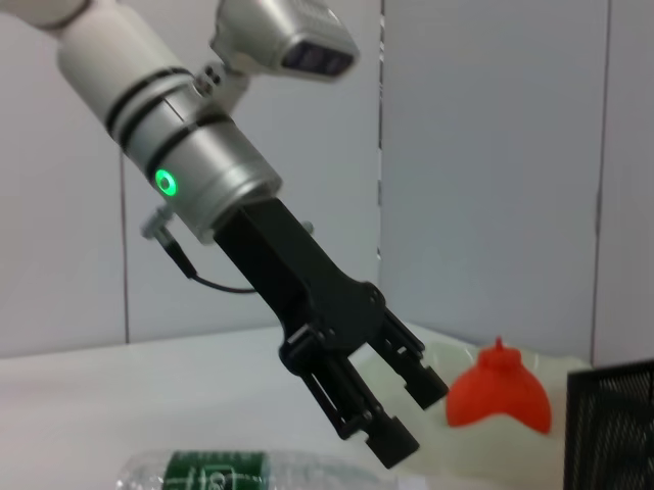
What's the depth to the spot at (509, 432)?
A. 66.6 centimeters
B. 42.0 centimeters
B. 42.0 centimeters

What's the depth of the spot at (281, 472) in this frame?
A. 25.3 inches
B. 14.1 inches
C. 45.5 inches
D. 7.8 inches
B. 14.1 inches

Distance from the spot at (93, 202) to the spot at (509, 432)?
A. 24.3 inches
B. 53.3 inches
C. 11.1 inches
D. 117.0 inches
A. 24.3 inches

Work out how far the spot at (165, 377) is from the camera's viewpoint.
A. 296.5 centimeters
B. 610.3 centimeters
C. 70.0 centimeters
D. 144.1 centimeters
C. 70.0 centimeters

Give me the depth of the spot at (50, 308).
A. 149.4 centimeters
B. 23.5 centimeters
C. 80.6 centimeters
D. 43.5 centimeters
C. 80.6 centimeters

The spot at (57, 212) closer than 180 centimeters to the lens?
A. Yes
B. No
A. Yes

